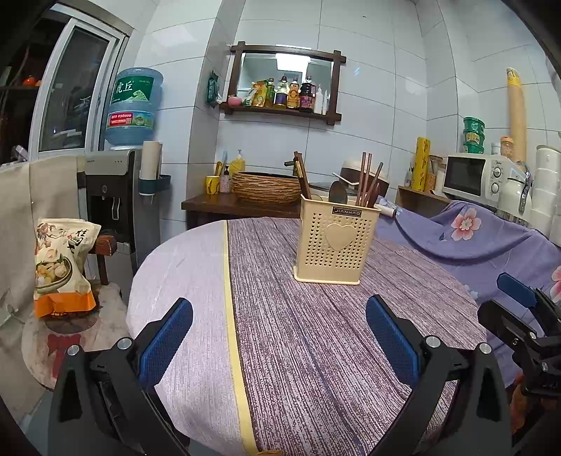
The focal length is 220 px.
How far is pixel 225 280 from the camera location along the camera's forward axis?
1.222 ft

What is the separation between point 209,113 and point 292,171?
0.643m

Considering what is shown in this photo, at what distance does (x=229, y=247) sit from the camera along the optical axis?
51.2cm

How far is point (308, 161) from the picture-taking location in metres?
1.329

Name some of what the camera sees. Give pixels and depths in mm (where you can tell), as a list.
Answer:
- round table (281, 333): 263 mm
- snack bag (60, 267)
- dark spoon (337, 193): 397 mm
- cream perforated utensil holder (337, 240): 371 mm

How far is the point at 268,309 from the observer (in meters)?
0.310

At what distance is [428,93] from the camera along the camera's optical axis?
106.7cm

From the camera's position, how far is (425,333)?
258mm

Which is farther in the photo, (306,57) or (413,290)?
(306,57)

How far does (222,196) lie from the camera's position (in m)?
1.146

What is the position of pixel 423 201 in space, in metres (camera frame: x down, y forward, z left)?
(-0.231, 1.215, -0.971)

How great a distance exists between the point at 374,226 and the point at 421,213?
1200mm

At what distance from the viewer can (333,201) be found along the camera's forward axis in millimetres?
402

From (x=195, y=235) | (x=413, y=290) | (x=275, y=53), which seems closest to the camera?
(x=413, y=290)

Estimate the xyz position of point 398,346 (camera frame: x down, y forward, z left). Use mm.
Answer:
(45, 70, -49)

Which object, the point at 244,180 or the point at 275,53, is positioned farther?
the point at 275,53

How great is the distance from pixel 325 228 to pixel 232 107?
116.8 cm

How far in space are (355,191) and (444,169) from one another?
62.7 cm
